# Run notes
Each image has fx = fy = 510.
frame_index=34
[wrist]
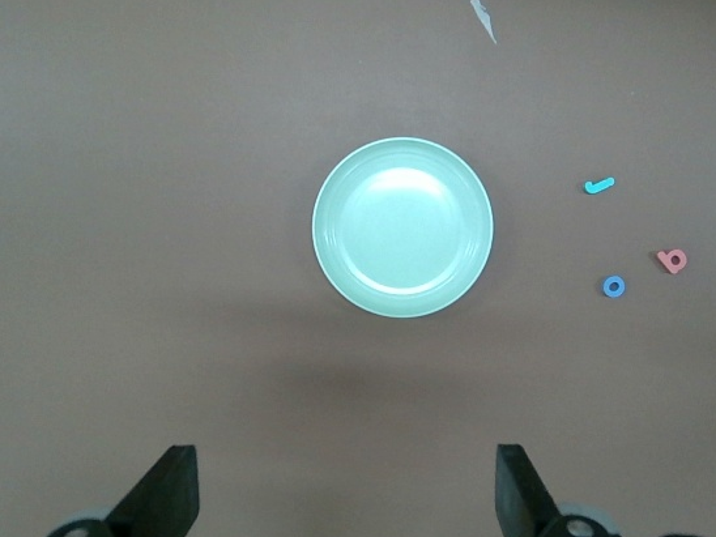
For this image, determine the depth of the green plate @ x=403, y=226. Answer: 57.3 cm
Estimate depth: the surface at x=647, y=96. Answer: 54.5 cm
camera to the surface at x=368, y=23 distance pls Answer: 55.0 cm
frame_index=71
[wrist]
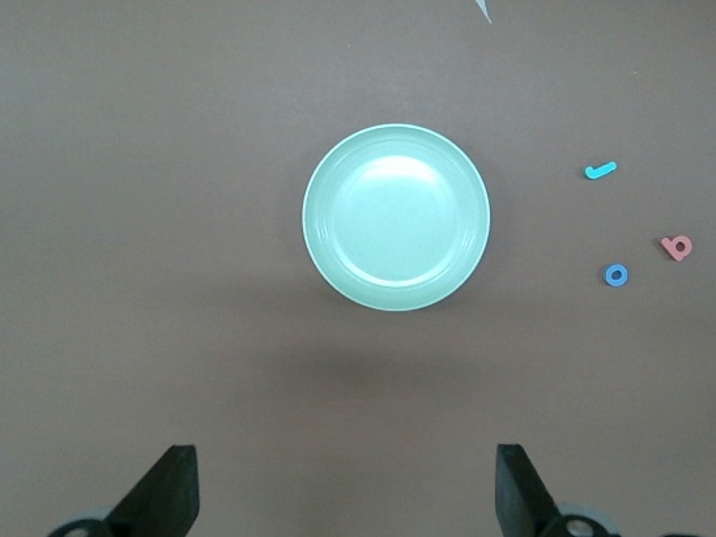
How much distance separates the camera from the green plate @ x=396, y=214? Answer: 55.2 cm
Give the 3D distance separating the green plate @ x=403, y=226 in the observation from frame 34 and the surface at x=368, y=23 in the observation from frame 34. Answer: 22.5 cm
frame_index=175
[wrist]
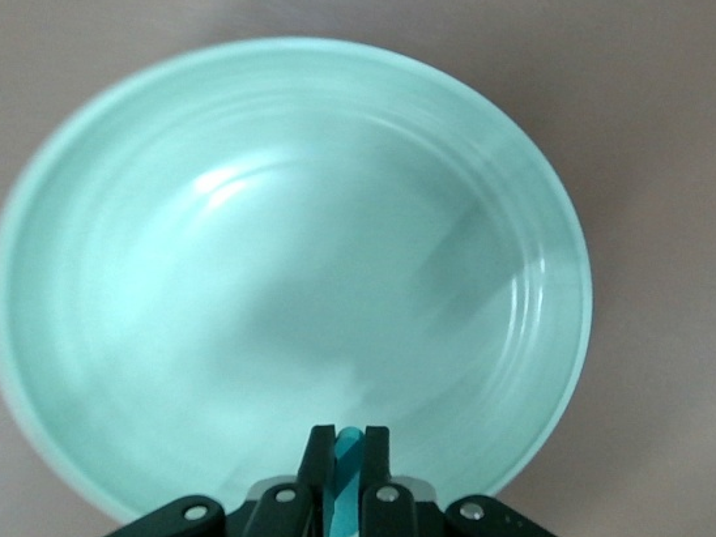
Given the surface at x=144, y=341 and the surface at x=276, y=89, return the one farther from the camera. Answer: The surface at x=144, y=341
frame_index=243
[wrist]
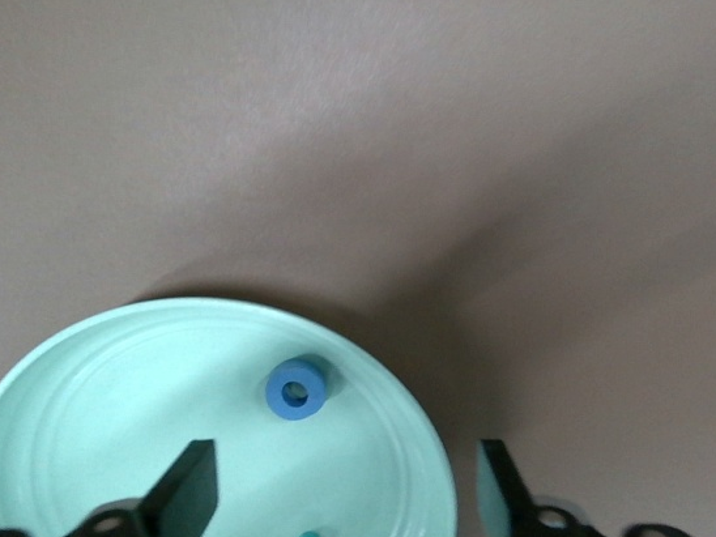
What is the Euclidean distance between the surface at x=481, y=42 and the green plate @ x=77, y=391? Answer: 21.3 cm
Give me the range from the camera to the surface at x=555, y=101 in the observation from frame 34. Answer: 55.1 cm
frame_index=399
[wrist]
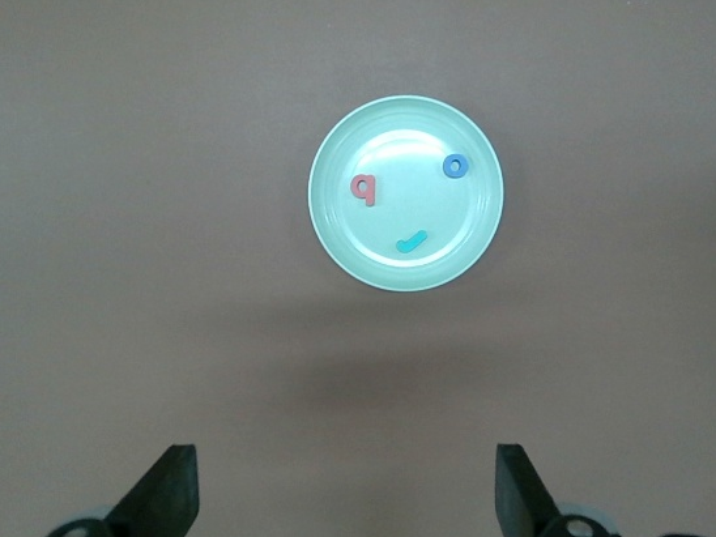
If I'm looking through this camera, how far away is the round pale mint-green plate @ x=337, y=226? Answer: 53.4 cm
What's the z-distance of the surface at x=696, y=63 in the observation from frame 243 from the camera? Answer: 18.9 cm
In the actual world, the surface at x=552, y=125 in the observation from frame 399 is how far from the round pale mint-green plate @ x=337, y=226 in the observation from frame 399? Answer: 24.8 cm
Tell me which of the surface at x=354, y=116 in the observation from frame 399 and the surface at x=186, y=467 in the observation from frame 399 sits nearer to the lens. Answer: The surface at x=186, y=467 in the observation from frame 399
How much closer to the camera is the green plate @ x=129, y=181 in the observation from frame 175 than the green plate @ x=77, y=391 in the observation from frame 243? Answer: 4.7 cm
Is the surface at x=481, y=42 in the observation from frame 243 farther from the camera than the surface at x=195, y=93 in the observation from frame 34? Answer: No
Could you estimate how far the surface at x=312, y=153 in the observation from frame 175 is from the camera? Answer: 17.1 cm
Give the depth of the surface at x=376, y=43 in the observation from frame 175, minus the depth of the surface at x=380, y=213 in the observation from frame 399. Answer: -36.9 cm
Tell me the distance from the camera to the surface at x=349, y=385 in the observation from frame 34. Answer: 60.5 cm
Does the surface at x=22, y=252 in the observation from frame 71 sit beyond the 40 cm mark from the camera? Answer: Yes
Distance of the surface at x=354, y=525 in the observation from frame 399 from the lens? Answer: 60.0 cm
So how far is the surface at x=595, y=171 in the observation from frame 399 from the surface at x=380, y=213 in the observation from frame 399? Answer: 23.3 cm
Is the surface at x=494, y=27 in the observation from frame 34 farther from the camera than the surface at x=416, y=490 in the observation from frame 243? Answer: Yes
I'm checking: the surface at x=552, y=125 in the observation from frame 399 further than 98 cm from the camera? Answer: No
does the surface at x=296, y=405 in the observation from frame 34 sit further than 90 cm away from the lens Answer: No
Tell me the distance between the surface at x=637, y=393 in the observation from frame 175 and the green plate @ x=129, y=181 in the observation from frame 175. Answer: 22.4 cm
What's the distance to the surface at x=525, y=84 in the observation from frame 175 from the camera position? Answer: 17.3 cm
